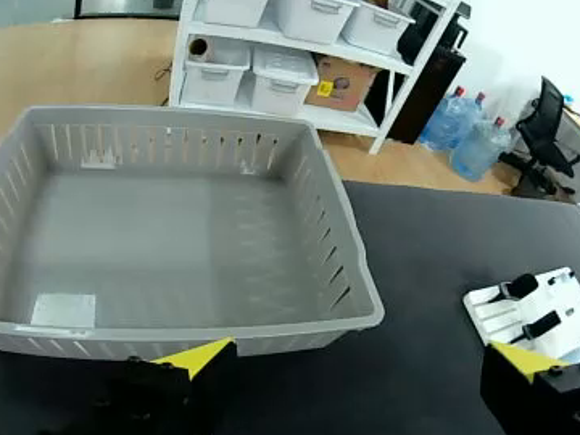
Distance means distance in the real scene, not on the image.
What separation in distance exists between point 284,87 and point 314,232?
1.36m

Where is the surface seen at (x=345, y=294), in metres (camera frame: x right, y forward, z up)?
(0.045, 0.274, -0.063)

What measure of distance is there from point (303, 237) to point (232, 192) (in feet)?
0.33

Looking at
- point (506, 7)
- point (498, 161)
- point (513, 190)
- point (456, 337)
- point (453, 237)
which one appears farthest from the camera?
point (498, 161)

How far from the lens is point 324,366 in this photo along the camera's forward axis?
27.0cm

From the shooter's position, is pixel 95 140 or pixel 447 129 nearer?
pixel 95 140

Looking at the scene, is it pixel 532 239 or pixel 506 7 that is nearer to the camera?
pixel 532 239

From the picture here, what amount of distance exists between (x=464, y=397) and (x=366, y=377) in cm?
10.9

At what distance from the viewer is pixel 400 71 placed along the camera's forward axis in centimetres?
155.1

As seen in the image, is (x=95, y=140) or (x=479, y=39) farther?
(x=479, y=39)

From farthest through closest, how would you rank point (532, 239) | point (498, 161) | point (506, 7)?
point (498, 161)
point (506, 7)
point (532, 239)

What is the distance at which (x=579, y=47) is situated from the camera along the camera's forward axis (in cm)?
176.9

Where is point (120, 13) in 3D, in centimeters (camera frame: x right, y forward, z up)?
(-172.3, 251.1, 187.7)

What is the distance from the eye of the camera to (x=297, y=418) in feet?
0.77

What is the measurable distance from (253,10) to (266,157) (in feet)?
3.77

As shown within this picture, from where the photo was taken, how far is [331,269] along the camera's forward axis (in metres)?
0.30

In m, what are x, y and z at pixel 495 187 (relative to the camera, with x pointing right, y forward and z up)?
(1.437, 2.077, 0.219)

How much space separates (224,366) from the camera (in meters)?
0.10

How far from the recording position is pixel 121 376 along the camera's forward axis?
0.07 meters

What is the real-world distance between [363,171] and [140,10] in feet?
8.67

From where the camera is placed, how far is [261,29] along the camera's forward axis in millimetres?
1289

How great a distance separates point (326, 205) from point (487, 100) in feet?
8.54

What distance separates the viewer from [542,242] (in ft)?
1.61
